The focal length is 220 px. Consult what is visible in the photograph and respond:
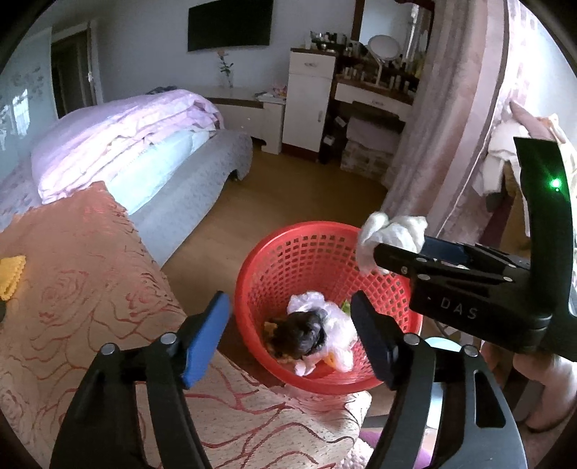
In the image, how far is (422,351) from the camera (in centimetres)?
6.1

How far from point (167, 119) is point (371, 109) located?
1086 mm

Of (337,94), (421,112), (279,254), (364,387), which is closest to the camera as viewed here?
(364,387)

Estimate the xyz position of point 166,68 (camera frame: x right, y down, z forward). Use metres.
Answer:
(-1.377, -1.935, 1.642)

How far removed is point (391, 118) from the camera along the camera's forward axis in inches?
44.61

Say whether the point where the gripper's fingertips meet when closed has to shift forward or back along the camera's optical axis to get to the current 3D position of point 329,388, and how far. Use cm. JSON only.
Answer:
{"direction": "forward", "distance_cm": 2.4}

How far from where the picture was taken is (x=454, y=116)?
38.0 cm

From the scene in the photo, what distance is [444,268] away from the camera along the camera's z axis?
0.103 metres

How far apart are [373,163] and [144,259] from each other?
1455mm

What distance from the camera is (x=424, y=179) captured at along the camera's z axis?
53.6cm

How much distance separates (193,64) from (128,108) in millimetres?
1560

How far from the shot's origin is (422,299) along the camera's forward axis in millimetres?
94

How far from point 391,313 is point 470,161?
0.432 metres

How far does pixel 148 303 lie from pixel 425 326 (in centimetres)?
98.9

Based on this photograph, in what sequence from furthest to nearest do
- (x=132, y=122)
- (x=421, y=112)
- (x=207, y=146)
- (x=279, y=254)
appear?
1. (x=207, y=146)
2. (x=421, y=112)
3. (x=132, y=122)
4. (x=279, y=254)

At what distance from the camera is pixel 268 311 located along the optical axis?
31.5 centimetres

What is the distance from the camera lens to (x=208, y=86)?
1706 millimetres

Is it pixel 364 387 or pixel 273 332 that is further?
pixel 273 332

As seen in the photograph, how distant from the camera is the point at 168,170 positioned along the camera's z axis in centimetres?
77.0

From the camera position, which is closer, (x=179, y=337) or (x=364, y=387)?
(x=179, y=337)

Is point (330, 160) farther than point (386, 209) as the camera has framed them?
Yes

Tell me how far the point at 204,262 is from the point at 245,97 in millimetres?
1251

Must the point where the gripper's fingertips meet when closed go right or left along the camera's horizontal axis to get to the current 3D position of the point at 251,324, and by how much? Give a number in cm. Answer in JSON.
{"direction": "left", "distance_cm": 3.5}

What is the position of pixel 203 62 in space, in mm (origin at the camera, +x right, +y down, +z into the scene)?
(-824, -1717, 1514)

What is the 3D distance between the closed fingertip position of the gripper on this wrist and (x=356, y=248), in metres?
0.075

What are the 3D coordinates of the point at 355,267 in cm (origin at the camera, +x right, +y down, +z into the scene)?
(9.5, 3.9, 30.6)

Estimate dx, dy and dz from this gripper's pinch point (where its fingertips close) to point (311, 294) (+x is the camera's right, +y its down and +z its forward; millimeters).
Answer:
(28, 31, 135)
